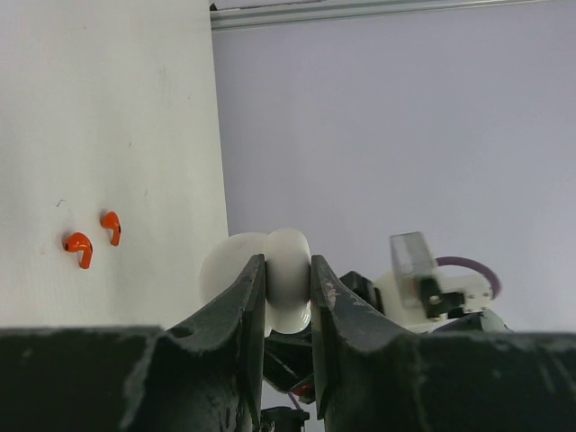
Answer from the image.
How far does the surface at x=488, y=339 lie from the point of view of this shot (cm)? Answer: 3.4 centimeters.
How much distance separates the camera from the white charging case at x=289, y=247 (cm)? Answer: 14.7 centimeters.
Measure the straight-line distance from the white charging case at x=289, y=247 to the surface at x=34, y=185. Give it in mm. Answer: 192 millimeters.
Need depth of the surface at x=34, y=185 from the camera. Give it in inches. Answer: 9.0 inches.
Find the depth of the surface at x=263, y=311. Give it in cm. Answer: 8.7 centimeters.
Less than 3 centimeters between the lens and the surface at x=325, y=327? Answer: Nope.
